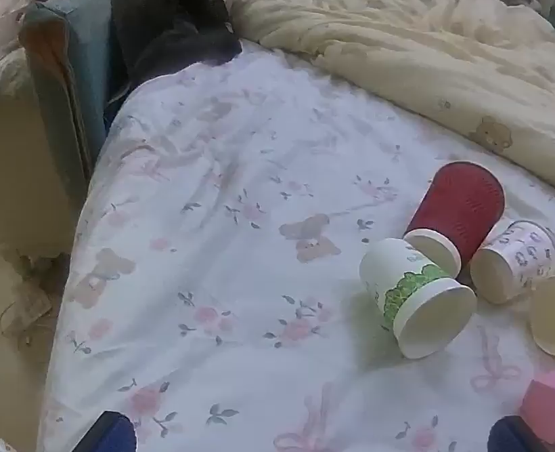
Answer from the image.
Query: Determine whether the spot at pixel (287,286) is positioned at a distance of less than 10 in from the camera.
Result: no
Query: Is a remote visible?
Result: no
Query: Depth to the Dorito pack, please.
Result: I don't see any Dorito pack in this image.
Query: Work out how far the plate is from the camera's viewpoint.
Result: The camera can't see the plate from here.
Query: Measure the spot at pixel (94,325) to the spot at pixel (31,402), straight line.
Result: 26.4 in
